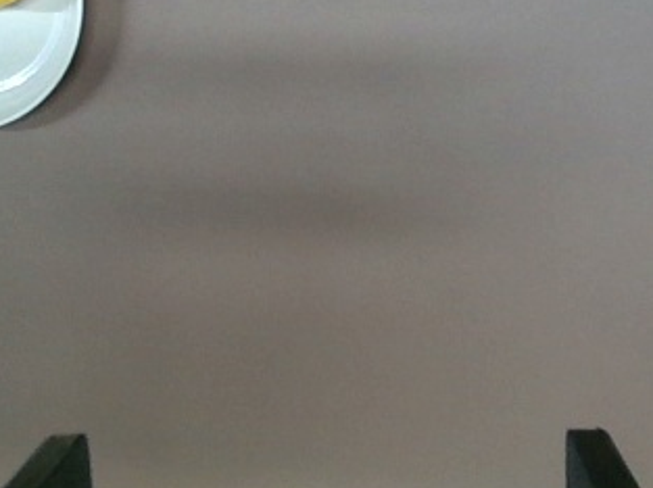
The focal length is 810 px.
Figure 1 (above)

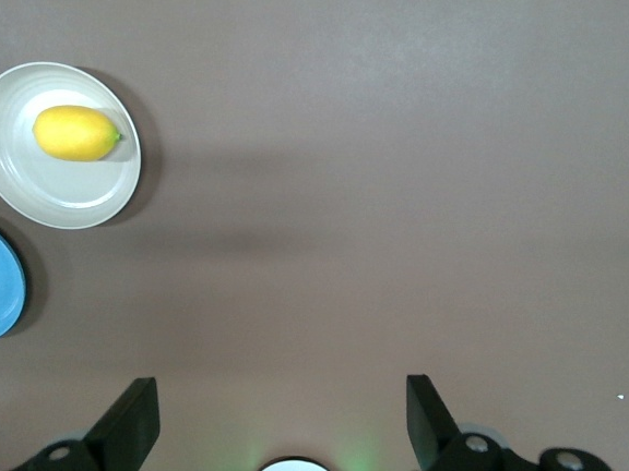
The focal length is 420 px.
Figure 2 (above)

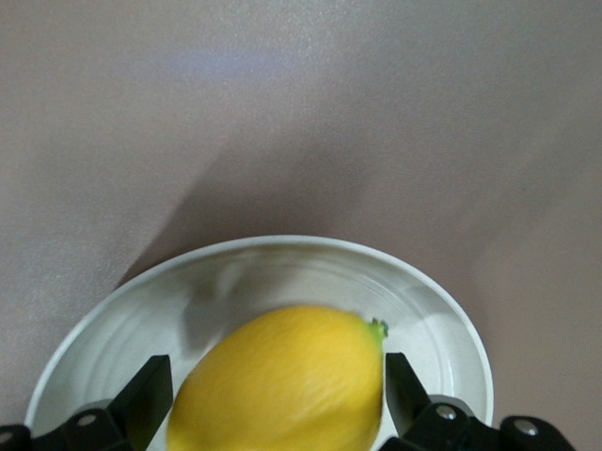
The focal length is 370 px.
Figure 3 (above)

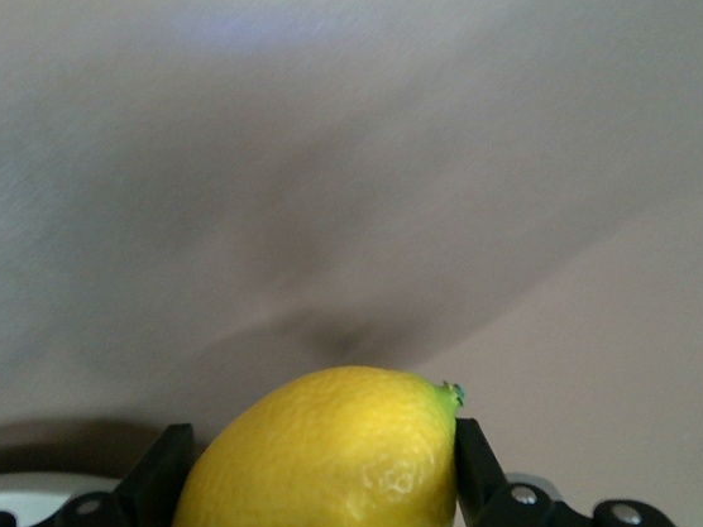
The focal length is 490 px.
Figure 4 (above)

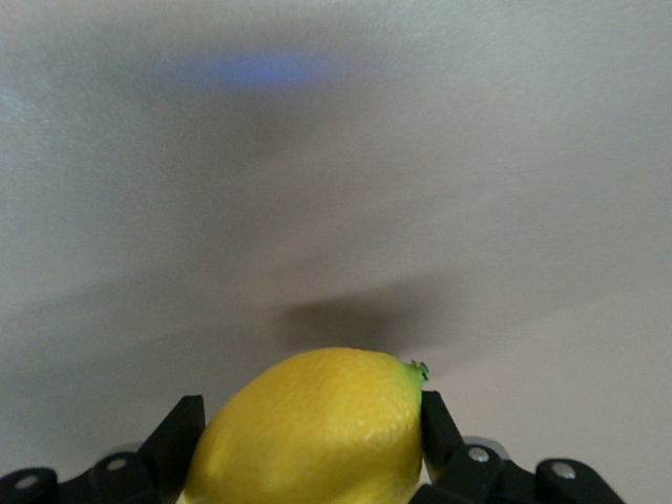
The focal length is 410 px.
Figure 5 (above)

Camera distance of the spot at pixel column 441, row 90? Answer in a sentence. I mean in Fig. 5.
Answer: The camera is separated from the spot at pixel column 441, row 90 by 14.2 centimetres.
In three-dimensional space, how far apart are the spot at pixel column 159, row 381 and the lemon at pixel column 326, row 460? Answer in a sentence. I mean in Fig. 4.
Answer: From the spot at pixel column 159, row 381 to the lemon at pixel column 326, row 460 it is 11.4 centimetres.
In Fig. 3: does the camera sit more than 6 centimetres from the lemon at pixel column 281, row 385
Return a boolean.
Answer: true
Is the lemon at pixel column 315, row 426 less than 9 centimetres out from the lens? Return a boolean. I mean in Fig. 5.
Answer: false
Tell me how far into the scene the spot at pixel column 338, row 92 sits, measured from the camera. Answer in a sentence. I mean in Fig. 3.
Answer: The z-distance from the camera to the spot at pixel column 338, row 92 is 14.6 centimetres.
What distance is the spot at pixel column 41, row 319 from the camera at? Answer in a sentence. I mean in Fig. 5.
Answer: The spot at pixel column 41, row 319 is at a depth of 17.5 centimetres.
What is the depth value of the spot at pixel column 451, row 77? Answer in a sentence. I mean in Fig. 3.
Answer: The spot at pixel column 451, row 77 appears at a camera distance of 15.1 centimetres.
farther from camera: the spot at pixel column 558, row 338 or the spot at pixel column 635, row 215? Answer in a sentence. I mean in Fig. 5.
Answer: Of the spot at pixel column 558, row 338 and the spot at pixel column 635, row 215, the one with the larger depth is the spot at pixel column 558, row 338.
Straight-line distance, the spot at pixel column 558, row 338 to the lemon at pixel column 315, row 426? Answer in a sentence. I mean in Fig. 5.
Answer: Between the spot at pixel column 558, row 338 and the lemon at pixel column 315, row 426, the distance is 14.1 centimetres.
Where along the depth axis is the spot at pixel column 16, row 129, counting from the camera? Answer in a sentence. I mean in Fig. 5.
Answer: Along the camera's viewing axis, the spot at pixel column 16, row 129 is 13.9 centimetres out.
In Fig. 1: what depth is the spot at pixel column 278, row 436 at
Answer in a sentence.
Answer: The z-distance from the camera to the spot at pixel column 278, row 436 is 65.0 centimetres.
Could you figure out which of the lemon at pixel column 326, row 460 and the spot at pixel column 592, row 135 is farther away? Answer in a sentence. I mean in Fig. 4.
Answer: Between the lemon at pixel column 326, row 460 and the spot at pixel column 592, row 135, the object deeper in the scene is the spot at pixel column 592, row 135.
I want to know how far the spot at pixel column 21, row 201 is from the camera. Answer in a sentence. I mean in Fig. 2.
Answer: Looking through the camera, the spot at pixel column 21, row 201 is about 52.6 centimetres away.
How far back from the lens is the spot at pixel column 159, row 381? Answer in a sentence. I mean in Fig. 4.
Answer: The spot at pixel column 159, row 381 sits 20.4 centimetres from the camera.
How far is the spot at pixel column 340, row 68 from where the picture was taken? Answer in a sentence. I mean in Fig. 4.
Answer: Measured from the camera, the spot at pixel column 340, row 68 is 16.2 centimetres away.
